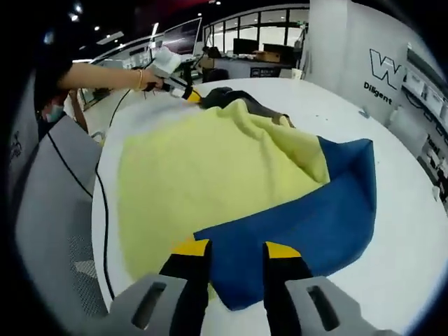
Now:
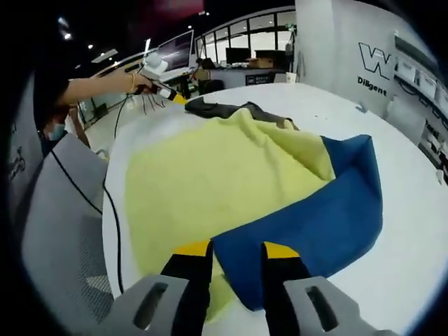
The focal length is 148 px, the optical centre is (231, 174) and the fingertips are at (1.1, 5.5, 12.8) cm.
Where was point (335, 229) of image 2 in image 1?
[325, 234]
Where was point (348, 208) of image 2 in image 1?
[340, 214]
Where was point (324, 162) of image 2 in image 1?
[319, 164]
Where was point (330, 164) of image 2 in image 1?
[325, 166]
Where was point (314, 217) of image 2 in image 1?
[304, 219]
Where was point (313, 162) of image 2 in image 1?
[307, 163]
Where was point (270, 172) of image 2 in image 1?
[263, 169]
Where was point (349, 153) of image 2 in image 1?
[347, 157]
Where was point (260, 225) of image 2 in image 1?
[249, 223]
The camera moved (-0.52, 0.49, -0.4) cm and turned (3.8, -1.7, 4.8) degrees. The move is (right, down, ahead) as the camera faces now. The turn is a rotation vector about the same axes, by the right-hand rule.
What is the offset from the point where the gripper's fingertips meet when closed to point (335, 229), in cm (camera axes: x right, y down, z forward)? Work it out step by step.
Same point in image 1: (325, 234)
Lens distortion: too large to triangulate
Depth by eye ~ 14.1 cm
Right of the camera ~ 12.9 cm
Down from the camera ~ 6.8 cm
From the fingertips = (right, down, depth) - fingertips = (12.9, 6.8, 14.1) - (1.1, 5.5, 12.8) = (11.8, 1.3, 1.3) cm
Between the fingers? no
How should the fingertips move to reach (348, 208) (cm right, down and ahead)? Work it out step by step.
Same point in image 1: (340, 214)
Lens distortion: too large to triangulate
Depth by eye ~ 15.7 cm
Right of the camera ~ 16.4 cm
Down from the camera ~ 4.8 cm
From the fingertips = (right, down, depth) - fingertips = (16.4, 4.8, 15.7) - (1.1, 5.5, 12.8) = (15.3, -0.7, 2.9) cm
Between the fingers? no
